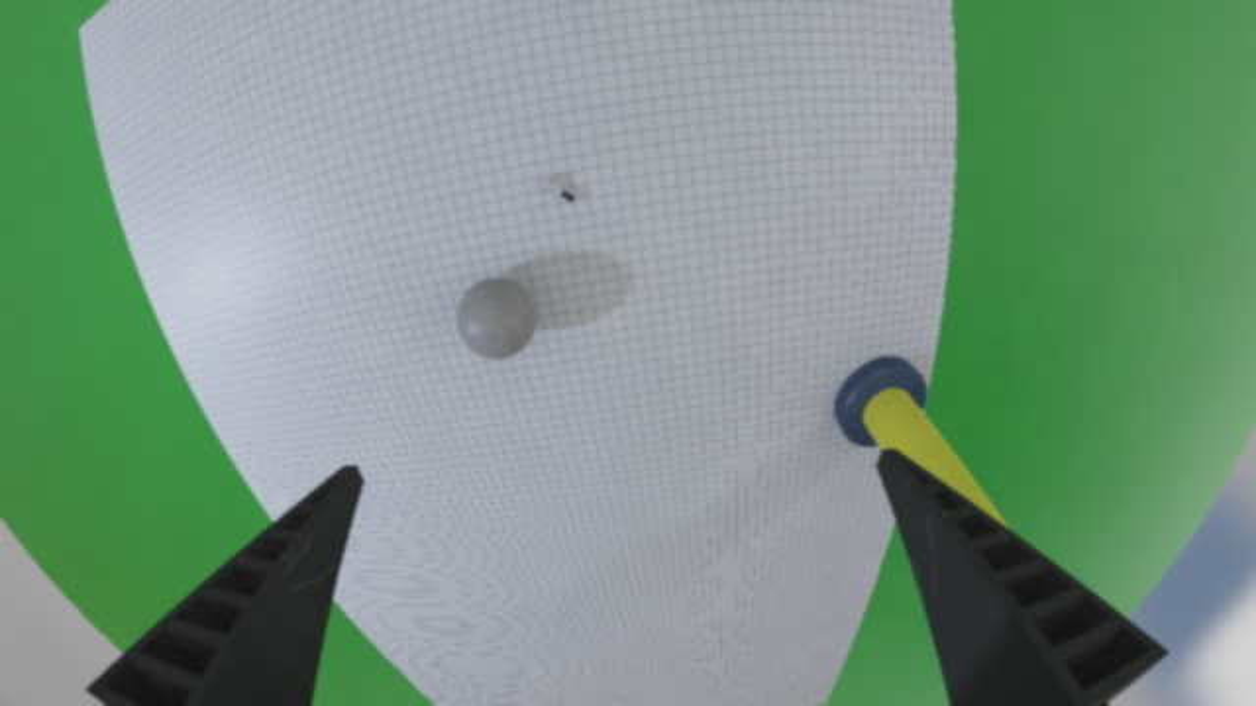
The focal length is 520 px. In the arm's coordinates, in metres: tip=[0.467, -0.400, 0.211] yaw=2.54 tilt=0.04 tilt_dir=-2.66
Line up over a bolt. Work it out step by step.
Bolt: at (558, 189)
Where the gripper would land: (602, 172)
Gap right in the picture ~ -0.030 m
Gap up in the picture ~ -0.009 m
Picture right, in the arm's axes = (cos(yaw), sin(yaw)) = (cos(2.54), sin(2.54)) = (-0.824, 0.566)
Picture up, in the arm's axes = (-sin(yaw), cos(yaw)) = (-0.566, -0.824)
Move = gap right * picture right + gap up * picture up = -0.030 * (-0.824, 0.566) + (-0.009) * (-0.566, -0.824) = (0.030, -0.010) m
New position = tip + move = (0.467, -0.400) + (0.030, -0.010) = (0.497, -0.410) m
Length of the move = sqrt(0.030**2 + (-0.010)**2) = 0.032 m
Lined up to begin with (within 0.02 m)? 0.032 >= 0.02, so no
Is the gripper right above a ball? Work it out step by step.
Ball: at (497, 318)
Where the gripper would land: (602, 172)
Gap right in the picture ~ -0.070 m
Gap up in the picture ~ -0.080 m
Picture right, in the arm's axes = (cos(yaw), sin(yaw)) = (cos(2.54), sin(2.54)) = (-0.824, 0.566)
Picture up, in the arm's axes = (-sin(yaw), cos(yaw)) = (-0.566, -0.824)
Move = gap right * picture right + gap up * picture up = -0.070 * (-0.824, 0.566) + (-0.080) * (-0.566, -0.824) = (0.103, 0.026) m
New position = tip + move = (0.467, -0.400) + (0.103, 0.026) = (0.570, -0.374) m
Length of the move = sqrt(0.103**2 + 0.026**2) = 0.106 m
Lined up (within 0.02 m)? 0.106 >= 0.02, so no
